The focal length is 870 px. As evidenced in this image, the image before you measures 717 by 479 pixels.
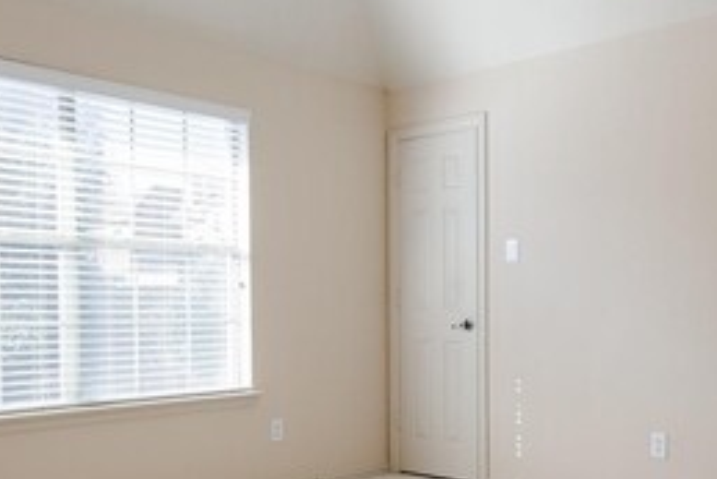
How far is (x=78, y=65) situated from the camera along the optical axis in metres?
4.28

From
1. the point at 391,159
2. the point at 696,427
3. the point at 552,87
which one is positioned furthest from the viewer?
the point at 391,159

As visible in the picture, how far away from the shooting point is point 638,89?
434cm

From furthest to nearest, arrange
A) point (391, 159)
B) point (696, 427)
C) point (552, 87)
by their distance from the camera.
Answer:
point (391, 159) → point (552, 87) → point (696, 427)

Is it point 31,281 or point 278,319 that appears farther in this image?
point 278,319

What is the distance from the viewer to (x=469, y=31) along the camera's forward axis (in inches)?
193

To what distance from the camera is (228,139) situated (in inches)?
193

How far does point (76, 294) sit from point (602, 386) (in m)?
2.64

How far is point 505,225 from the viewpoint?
194 inches

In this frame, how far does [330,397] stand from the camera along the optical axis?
5202 millimetres

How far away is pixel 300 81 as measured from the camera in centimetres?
518

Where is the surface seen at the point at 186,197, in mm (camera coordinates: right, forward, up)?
(-867, 4709, 200)

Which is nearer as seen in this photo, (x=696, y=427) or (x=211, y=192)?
(x=696, y=427)

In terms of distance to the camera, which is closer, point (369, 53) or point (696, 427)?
point (696, 427)

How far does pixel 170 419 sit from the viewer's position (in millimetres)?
4480

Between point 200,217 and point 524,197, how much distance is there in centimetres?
176

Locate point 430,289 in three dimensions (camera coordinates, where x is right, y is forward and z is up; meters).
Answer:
(0.46, 5.33, -0.31)

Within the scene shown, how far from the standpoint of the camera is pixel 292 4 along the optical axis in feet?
15.8

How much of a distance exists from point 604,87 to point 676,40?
0.44 meters

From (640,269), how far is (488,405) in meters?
1.25

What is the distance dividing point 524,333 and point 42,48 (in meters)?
2.76

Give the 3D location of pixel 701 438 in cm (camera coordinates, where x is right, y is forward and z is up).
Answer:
(166, 397, -96)

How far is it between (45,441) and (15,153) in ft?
4.21
